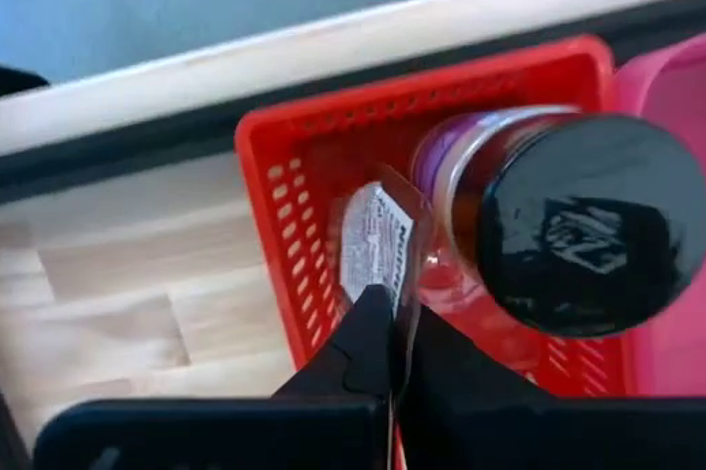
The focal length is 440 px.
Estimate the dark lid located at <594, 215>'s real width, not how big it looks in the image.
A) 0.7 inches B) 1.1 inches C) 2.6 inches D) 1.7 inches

D)

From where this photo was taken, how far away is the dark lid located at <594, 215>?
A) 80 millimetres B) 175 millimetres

A)

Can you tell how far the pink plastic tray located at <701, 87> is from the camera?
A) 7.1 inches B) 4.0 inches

A)

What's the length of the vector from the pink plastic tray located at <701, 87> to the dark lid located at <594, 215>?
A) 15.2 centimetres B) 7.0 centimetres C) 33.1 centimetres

A)

